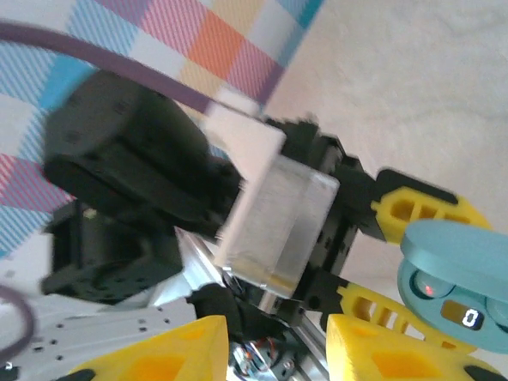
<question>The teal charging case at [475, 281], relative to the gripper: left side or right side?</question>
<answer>I'd say right.</answer>
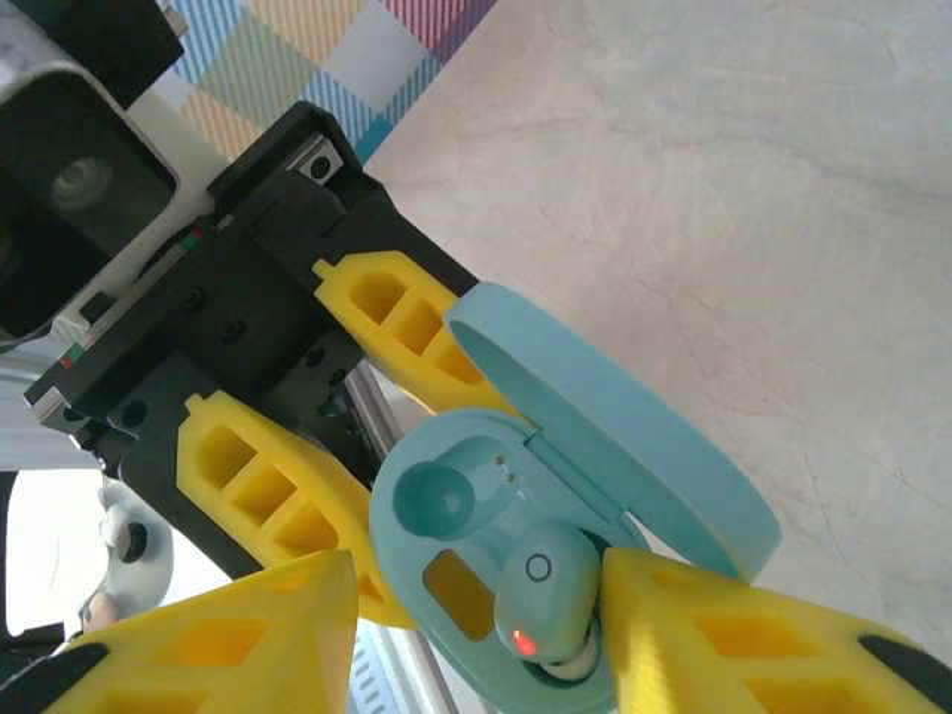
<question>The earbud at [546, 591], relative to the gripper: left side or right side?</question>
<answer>I'd say right.</answer>
